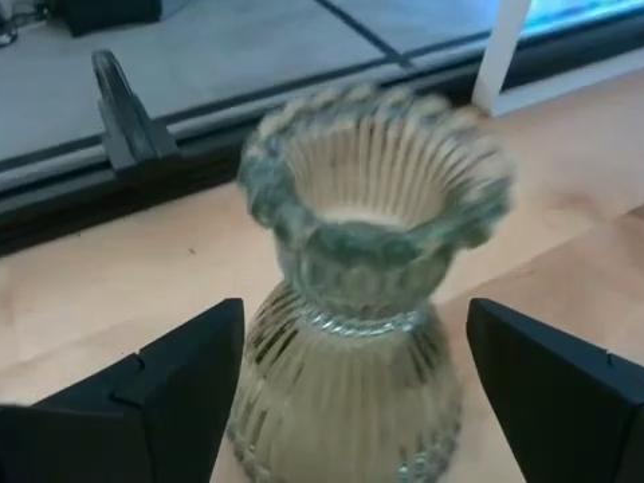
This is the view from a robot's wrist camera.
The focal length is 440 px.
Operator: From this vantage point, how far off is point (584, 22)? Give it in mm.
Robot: 268 mm.
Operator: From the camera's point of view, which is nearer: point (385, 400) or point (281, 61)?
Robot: Point (385, 400).
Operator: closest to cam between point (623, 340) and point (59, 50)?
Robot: Point (623, 340).
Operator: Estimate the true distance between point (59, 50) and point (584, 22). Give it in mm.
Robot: 2190 mm.
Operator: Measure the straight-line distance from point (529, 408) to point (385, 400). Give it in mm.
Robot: 32 mm.
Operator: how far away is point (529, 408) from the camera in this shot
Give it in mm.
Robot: 81 mm.
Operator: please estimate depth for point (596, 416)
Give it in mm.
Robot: 64 mm.
